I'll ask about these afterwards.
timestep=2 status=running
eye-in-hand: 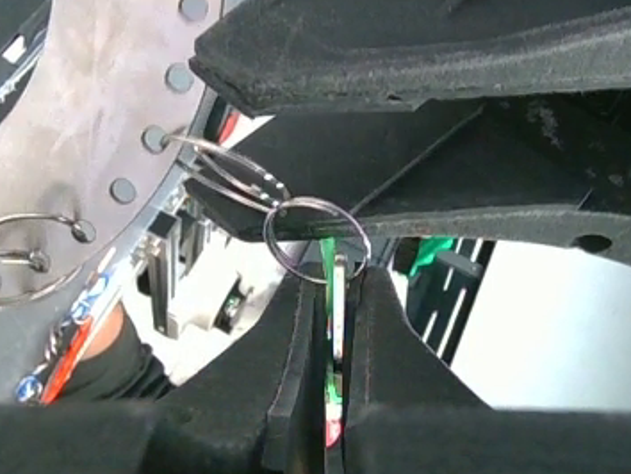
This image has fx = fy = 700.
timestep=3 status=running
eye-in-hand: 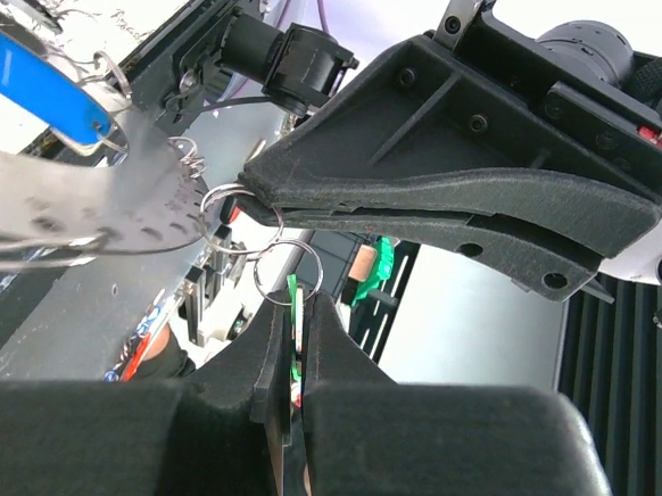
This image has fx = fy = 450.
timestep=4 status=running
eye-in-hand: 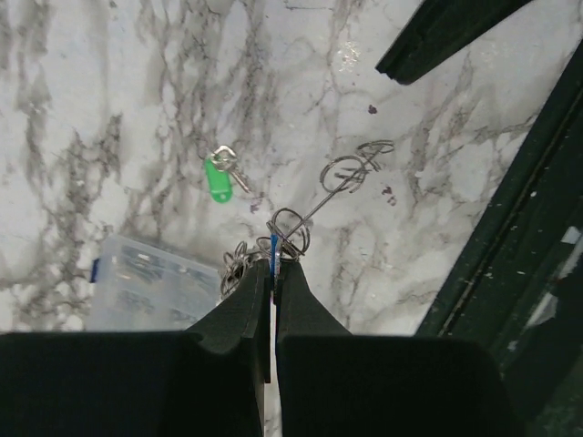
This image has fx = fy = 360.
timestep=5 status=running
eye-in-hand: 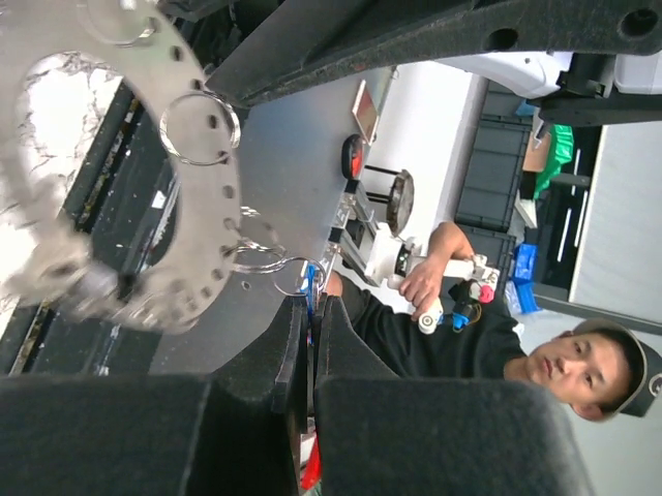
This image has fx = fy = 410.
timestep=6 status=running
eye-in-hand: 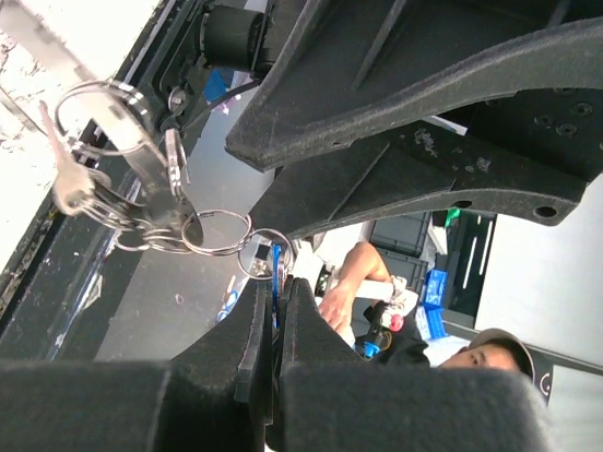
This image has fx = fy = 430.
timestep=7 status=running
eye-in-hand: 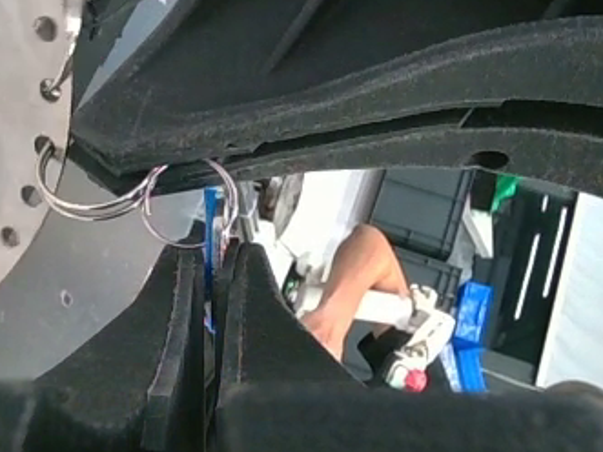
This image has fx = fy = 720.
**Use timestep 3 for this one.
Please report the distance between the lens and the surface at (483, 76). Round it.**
About 15 centimeters

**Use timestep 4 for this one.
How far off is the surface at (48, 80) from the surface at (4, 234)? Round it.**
About 19 centimeters

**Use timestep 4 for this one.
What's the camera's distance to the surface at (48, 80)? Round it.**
About 37 centimeters

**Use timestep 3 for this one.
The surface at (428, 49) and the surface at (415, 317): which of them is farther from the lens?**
The surface at (415, 317)

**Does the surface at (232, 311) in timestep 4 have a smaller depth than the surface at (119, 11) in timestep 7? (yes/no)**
Yes

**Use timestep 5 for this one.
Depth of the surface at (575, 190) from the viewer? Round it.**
About 259 centimeters

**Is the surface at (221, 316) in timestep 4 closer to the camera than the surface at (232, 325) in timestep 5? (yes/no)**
Yes

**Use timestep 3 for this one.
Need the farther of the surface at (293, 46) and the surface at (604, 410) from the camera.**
The surface at (604, 410)

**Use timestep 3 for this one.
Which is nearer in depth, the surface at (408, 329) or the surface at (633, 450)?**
The surface at (633, 450)

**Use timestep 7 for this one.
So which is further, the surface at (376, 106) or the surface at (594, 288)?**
The surface at (594, 288)

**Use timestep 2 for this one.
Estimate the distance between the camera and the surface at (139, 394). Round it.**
About 125 centimeters

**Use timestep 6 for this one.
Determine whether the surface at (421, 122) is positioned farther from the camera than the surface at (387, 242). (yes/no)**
No

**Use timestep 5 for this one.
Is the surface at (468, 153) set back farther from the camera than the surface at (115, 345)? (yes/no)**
Yes

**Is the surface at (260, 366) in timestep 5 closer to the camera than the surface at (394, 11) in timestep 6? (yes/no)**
Yes

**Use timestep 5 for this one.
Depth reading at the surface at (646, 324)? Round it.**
About 232 centimeters

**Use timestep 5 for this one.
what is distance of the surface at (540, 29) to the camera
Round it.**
About 11 centimeters

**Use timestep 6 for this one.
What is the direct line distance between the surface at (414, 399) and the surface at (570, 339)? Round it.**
About 314 centimeters

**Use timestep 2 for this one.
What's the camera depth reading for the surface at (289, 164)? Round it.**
About 14 centimeters

